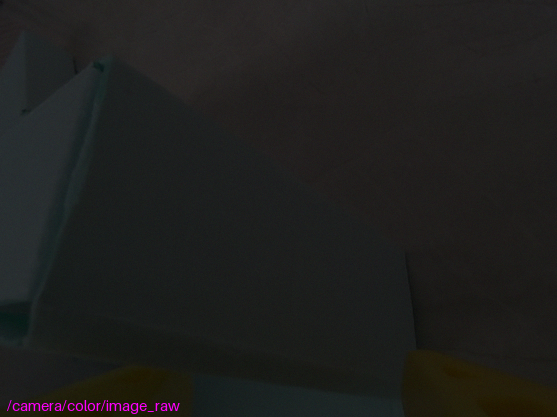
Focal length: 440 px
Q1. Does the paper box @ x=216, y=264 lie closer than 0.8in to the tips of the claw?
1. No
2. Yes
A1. 1

